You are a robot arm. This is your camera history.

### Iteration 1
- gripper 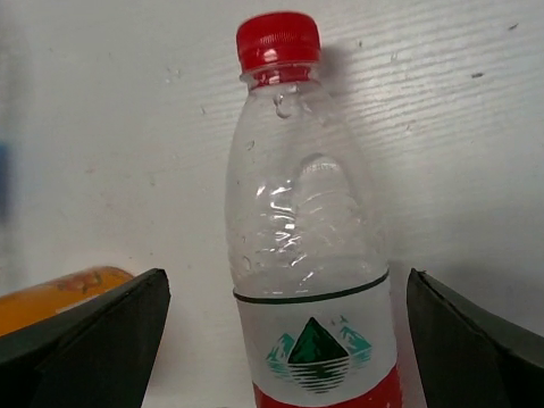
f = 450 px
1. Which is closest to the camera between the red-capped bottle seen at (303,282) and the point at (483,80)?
The red-capped bottle seen at (303,282)
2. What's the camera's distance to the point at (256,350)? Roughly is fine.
16 cm
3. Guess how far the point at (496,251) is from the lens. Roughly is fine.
18 cm
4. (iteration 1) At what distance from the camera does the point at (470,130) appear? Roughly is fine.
18 cm
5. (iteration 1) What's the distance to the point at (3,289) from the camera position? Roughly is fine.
29 cm

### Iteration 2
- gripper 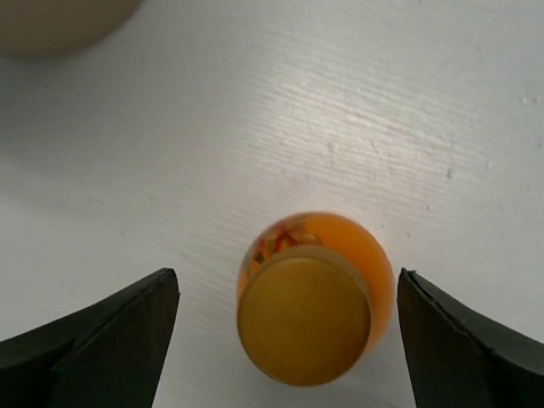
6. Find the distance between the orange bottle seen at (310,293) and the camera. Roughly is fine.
12 cm
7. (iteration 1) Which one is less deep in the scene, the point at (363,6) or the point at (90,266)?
The point at (363,6)
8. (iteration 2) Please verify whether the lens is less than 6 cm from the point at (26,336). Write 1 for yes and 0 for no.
0
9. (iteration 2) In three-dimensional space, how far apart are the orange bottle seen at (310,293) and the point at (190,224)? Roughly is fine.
14 cm
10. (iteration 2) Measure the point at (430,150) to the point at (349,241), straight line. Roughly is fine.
10 cm
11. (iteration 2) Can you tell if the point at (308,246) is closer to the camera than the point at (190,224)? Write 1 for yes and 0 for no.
1
